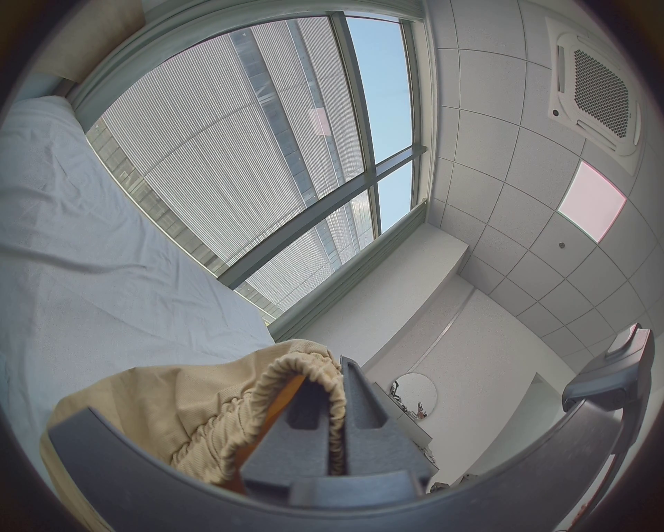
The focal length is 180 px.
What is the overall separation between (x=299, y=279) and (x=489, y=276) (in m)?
2.669

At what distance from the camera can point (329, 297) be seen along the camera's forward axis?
6.678 feet

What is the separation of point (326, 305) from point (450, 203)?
2070mm

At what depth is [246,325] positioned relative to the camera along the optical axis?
105.1 centimetres

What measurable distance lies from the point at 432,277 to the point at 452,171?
4.358 ft

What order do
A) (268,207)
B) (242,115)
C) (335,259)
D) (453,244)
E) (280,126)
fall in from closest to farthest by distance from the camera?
(242,115) → (280,126) → (268,207) → (335,259) → (453,244)

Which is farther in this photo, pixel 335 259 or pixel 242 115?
pixel 335 259

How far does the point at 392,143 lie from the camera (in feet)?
5.405

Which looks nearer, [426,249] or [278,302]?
[278,302]

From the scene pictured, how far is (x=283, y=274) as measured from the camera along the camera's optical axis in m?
1.618

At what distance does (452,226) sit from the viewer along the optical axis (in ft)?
7.278

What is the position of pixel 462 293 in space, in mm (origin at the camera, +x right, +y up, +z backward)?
(2149, -451, -2542)

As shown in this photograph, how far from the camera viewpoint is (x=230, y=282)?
1.261 metres

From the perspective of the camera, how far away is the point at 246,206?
1.150 m

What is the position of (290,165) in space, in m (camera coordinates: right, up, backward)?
(-0.300, 0.734, -1.187)

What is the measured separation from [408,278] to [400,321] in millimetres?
571

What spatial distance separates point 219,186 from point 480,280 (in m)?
3.388

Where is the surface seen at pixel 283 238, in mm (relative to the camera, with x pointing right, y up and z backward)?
(-380, 225, -1384)

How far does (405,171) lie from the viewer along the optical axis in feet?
6.533

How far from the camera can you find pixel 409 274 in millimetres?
2213

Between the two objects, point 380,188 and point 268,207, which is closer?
point 268,207

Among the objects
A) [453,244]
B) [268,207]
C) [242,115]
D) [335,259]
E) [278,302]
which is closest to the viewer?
[242,115]

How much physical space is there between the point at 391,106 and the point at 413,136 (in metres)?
0.565
